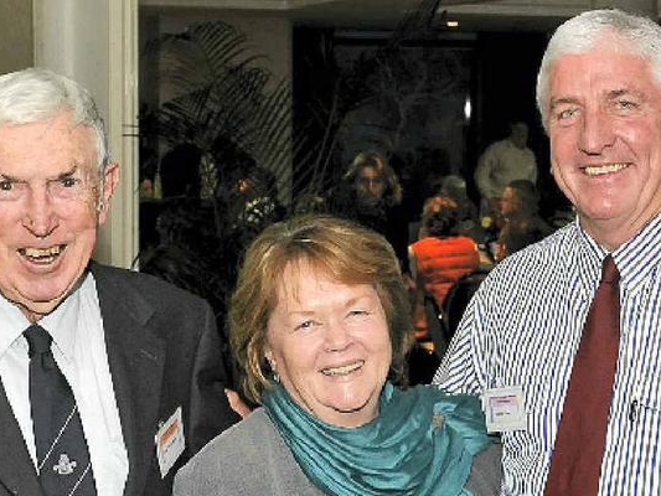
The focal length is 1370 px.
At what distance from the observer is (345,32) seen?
1688cm

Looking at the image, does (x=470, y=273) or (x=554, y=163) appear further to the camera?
(x=470, y=273)

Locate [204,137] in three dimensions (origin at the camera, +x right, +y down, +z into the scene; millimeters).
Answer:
(-497, -436, 5396)

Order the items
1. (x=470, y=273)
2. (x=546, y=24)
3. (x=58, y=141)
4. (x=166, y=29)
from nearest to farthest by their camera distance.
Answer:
(x=58, y=141)
(x=470, y=273)
(x=166, y=29)
(x=546, y=24)

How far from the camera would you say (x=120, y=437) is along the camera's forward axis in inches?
105

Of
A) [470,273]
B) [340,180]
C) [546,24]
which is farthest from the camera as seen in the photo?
[546,24]

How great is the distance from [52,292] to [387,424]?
2.40ft

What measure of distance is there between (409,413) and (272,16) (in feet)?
45.5

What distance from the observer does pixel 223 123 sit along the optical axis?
5369mm

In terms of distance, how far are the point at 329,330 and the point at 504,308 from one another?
0.53m

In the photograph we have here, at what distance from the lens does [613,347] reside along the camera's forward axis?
2733mm

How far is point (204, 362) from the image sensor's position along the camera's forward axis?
293 cm

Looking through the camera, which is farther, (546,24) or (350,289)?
(546,24)

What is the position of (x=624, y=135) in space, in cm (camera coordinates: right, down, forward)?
(58, -22, 273)

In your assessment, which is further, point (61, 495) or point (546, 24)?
point (546, 24)

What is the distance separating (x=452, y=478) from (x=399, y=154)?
15.3 m

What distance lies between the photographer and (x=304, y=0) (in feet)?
50.2

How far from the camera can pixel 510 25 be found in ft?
58.2

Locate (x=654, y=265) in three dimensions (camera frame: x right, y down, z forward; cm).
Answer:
(64, 4, 274)

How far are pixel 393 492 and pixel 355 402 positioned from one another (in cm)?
20

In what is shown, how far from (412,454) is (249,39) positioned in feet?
47.1

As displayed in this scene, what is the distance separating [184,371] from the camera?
2.89 meters

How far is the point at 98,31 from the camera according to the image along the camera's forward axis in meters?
5.05
